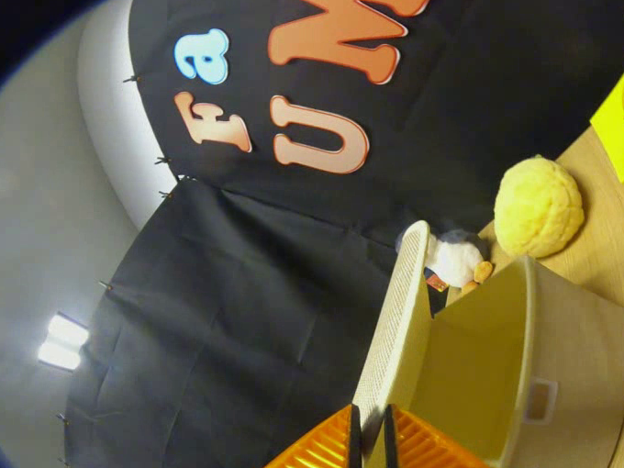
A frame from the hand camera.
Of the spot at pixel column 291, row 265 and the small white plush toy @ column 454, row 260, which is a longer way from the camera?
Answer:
The spot at pixel column 291, row 265.
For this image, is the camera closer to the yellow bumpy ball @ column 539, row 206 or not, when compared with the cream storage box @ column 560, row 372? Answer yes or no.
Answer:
no
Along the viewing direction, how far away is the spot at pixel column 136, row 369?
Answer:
I'd estimate 86.4 cm.
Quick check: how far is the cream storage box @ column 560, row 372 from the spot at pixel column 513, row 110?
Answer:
Looks like 57.2 cm.
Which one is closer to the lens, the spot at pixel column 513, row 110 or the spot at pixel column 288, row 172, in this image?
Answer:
The spot at pixel column 513, row 110 is closer to the camera.
